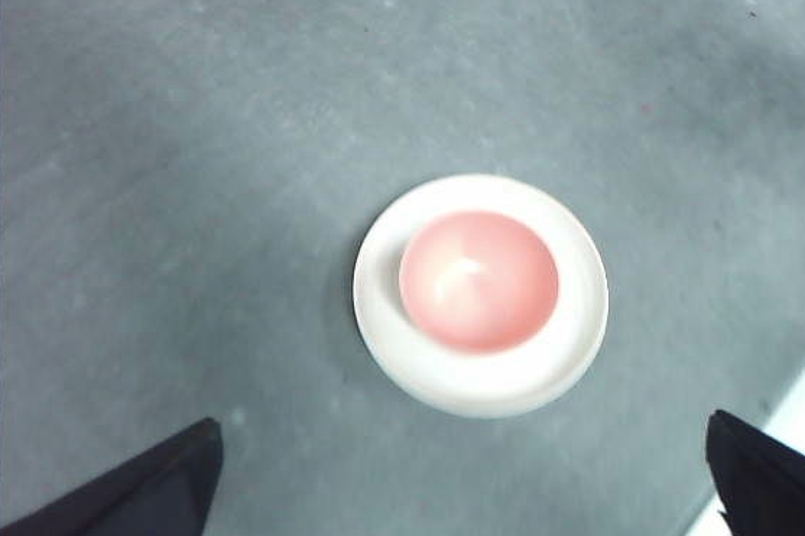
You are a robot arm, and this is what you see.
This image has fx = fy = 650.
(1) Planning a pinch grasp: is the white plate narrower than the 3.8 inches finger gap?
A) No
B) Yes
Solution: A) No
(2) Along the viewing direction, how far away is the white plate?
A) 49.8 inches
B) 19.8 inches
C) 31.4 inches
D) 79.1 inches
Solution: B) 19.8 inches
